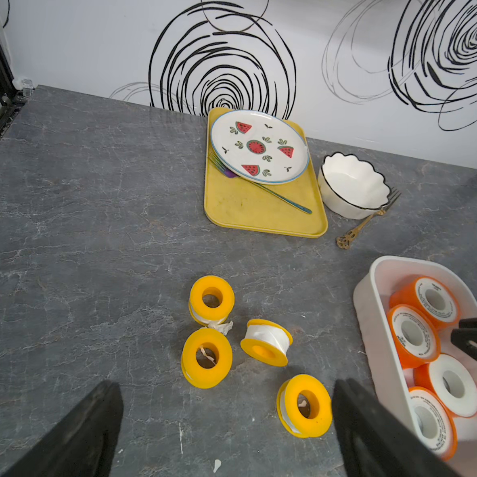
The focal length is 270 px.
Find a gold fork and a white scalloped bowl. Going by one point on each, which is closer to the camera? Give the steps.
Gold fork: pixel (345, 240), depth ≈ 48.0 cm
White scalloped bowl: pixel (353, 188), depth ≈ 55.2 cm
Comparison: 48.0 < 55.2
Answer: gold fork
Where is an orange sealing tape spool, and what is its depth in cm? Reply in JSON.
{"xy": [418, 346], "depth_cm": 34.3}
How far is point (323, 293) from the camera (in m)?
0.41
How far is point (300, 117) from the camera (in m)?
0.63
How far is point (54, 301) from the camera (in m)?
0.33
